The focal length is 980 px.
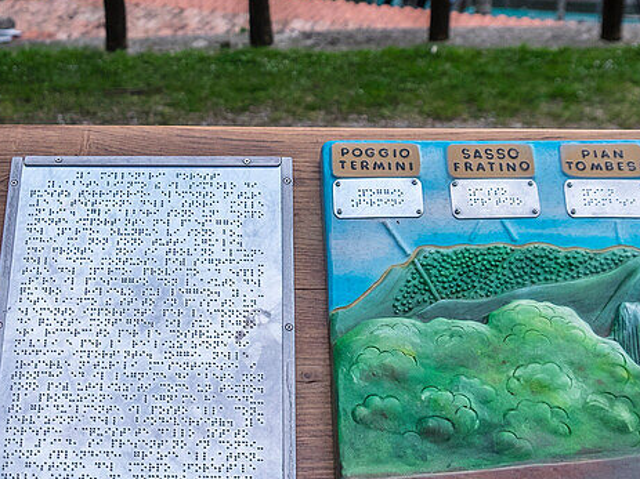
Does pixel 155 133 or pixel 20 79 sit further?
pixel 20 79

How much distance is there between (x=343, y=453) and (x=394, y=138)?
720 mm

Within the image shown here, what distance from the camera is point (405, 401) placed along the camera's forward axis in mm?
1804

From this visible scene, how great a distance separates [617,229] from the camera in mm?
2034

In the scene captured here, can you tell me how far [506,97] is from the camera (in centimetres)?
725

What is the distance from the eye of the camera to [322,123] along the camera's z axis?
7.00 meters

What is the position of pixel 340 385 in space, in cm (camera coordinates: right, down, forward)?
(4, 27, 183)

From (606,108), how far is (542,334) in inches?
216

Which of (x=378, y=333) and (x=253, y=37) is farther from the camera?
(x=253, y=37)

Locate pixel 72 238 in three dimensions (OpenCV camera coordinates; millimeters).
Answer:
(-509, -3, 1987)

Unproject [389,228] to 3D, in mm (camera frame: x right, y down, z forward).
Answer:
(136, -20, 2006)

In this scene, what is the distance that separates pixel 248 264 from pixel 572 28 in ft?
24.5

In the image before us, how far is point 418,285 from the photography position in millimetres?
1934

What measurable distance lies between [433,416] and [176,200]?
0.70 m

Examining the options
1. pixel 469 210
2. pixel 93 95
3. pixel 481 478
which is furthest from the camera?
pixel 93 95

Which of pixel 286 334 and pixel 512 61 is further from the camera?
pixel 512 61

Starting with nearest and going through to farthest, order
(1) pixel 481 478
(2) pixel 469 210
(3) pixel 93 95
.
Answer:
(1) pixel 481 478 → (2) pixel 469 210 → (3) pixel 93 95

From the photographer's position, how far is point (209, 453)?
178 cm

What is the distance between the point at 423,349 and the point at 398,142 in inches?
19.5

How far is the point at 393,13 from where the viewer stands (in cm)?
1342

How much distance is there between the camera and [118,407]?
5.92ft

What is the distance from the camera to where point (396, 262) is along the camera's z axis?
1962 millimetres

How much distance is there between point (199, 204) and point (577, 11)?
1446cm
